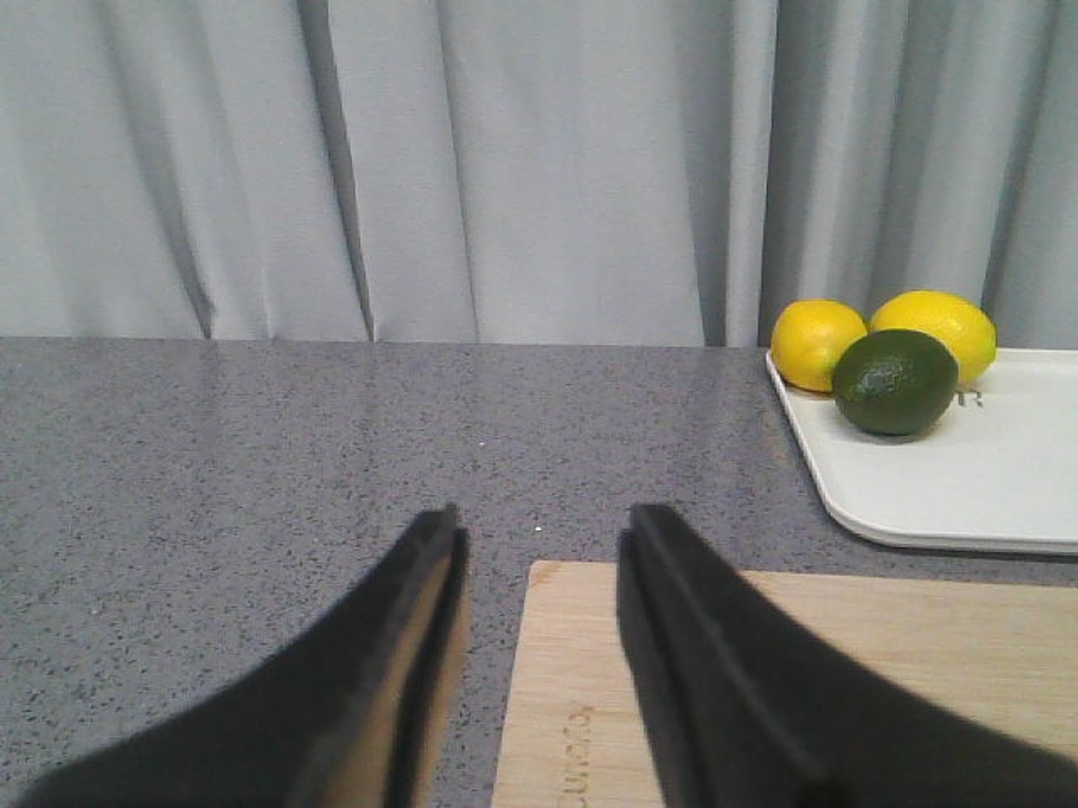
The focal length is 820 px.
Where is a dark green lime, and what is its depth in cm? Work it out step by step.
Position in the image: (893, 381)
Edge pixels: (895, 329), (895, 436)
Apparent span = 436 − 329 = 107 px
Physical span ≈ 6.8 cm
Distance = focal length × physical span ÷ apparent span = 820 × 6.8 ÷ 107 = 52.1 cm
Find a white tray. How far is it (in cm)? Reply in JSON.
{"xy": [977, 473], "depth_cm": 48.2}
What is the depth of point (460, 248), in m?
0.669
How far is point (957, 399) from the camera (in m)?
0.579
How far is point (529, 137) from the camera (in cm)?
63.7
